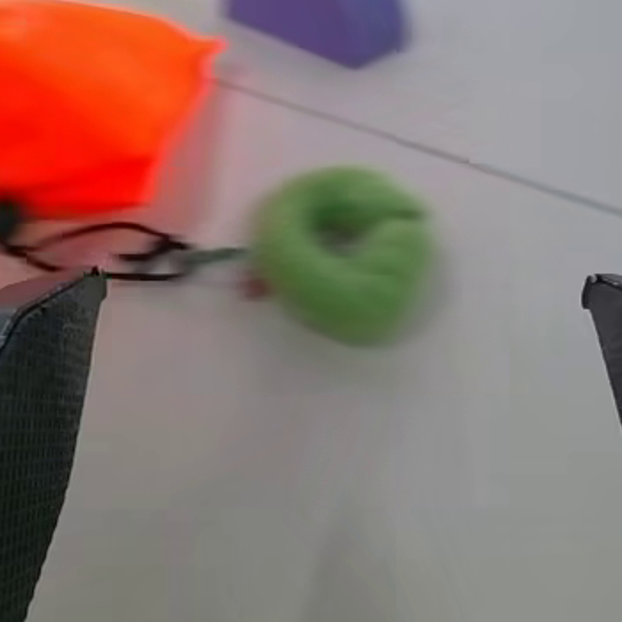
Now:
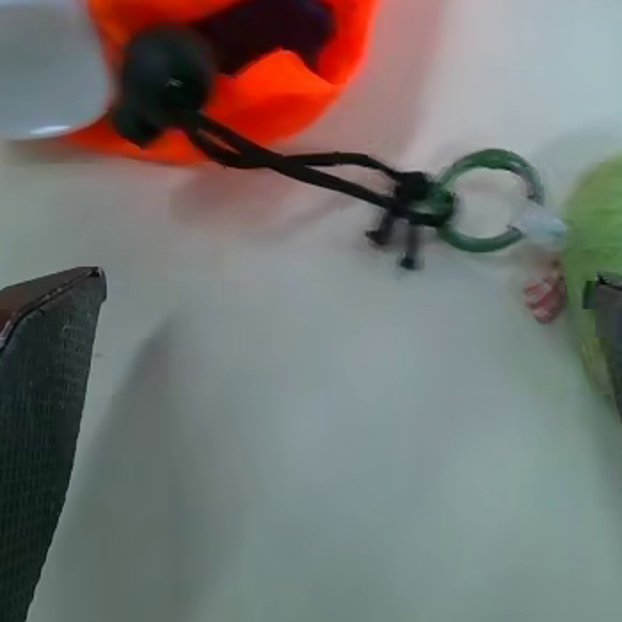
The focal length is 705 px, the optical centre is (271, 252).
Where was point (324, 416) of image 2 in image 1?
[108, 381]
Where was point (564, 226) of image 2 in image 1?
[253, 240]
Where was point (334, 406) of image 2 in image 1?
[115, 374]
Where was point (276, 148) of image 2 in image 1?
[73, 244]
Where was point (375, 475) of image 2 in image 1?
[140, 404]
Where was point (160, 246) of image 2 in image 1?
hidden
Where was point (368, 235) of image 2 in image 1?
[135, 278]
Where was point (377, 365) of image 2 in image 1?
[143, 348]
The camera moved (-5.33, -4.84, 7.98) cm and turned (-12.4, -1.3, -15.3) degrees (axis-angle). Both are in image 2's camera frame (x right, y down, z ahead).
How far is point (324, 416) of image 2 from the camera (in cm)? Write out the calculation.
Match in image 1: (108, 381)
Lens distortion: small
Corrected for the turn = (108, 381) rotated by (12.4, 1.3, 15.3) degrees = (118, 184)
Parallax in y = 184 − 416 = -232 px
Pixels from centre = 184 − 252 = -68 px
Depth = (focal length × move down − pixels from centre × move ahead) / parallax = (705 × (-4.84) − (-68) × 7.98) / (-232) = (-3412.2 − (-542.64)) / (-232) = -2869.56 / (-232) = 12.4 cm
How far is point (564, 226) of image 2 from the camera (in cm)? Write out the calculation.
Match in image 1: (253, 240)
Lens distortion: small
Corrected for the turn = (253, 240) rotated by (12.4, 1.3, 15.3) degrees = (293, 84)
Parallax in x = 293 − 564 = -271 px
Pixels from centre = 293 − 271 = 22 px
Depth = (focal length × move right − pixels from centre × move ahead) / parallax = (705 × (-5.33) − 22 × 7.98) / (-271) = (-3757.65 − 175.56) / (-271) = -3933.21 / (-271) = 14.5 cm
